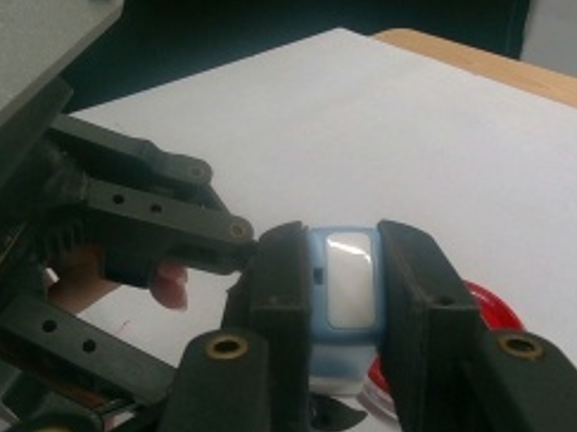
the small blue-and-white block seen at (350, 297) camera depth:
3.7 in
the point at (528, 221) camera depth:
12.0 in
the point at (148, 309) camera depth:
10.9 in
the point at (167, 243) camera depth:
5.9 in
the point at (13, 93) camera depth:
3.5 in
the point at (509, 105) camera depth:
16.7 in
